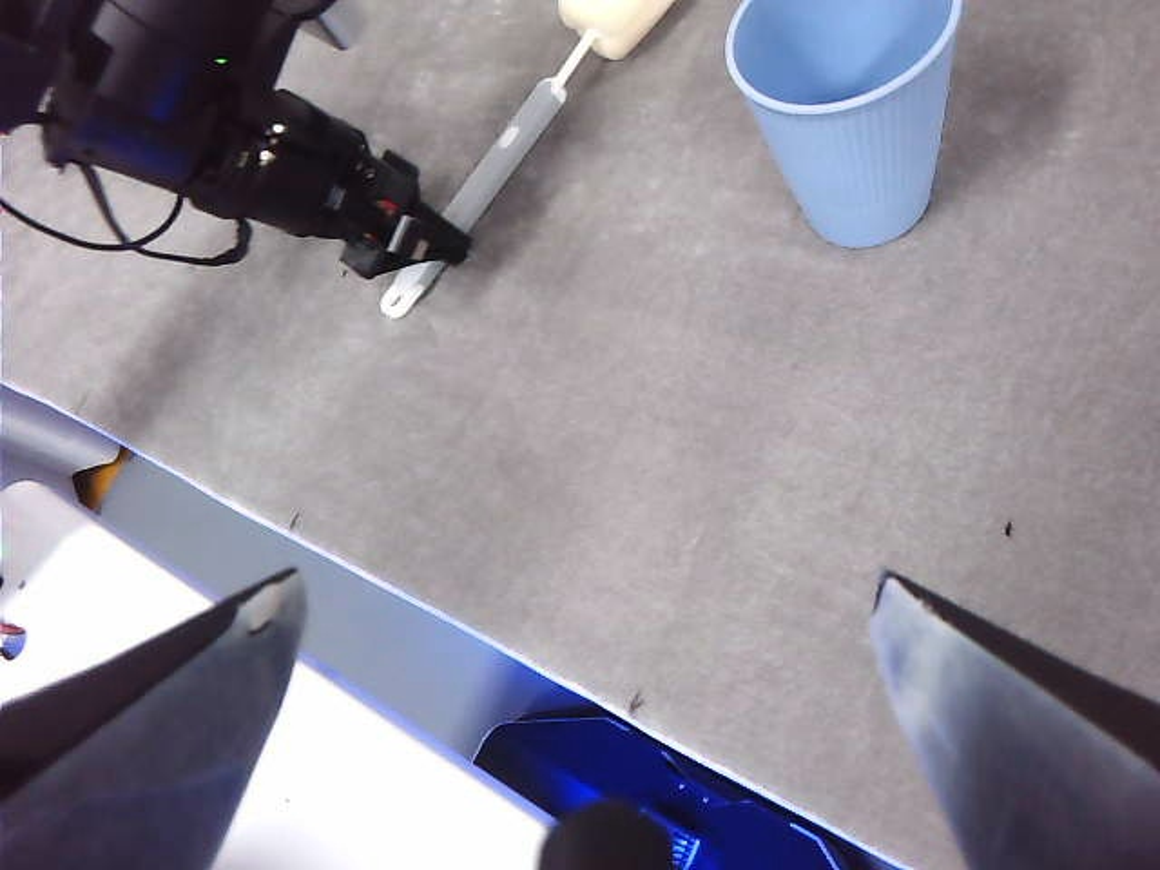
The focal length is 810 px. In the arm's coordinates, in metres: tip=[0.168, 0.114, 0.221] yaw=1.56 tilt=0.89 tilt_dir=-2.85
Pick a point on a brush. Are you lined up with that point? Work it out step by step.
Brush: at (517, 136)
Going straight down, the gripper lands at: (779, 741)
Error right in the picture ≈ -0.119 m
Error up in the picture ≈ 0.333 m
Picture right, in the arm's axes = (cos(yaw), sin(yaw)) = (cos(1.56), sin(1.56)) = (0.011, 1.000)
Picture up, in the arm's axes = (-sin(yaw), cos(yaw)) = (-1.000, 0.011)
Move = error right × picture right + error up × picture up = -0.119 × (0.011, 1.000) + 0.333 × (-1.000, 0.011) = (-0.334, -0.115) m
New position = tip + move = (0.168, 0.114) + (-0.334, -0.115) = (-0.166, -0.001) m
Distance to move = √((-0.334)² + (-0.115)²) = 0.353 m
Lined up (within 0.02 m)? 0.353 ≥ 0.02, so no
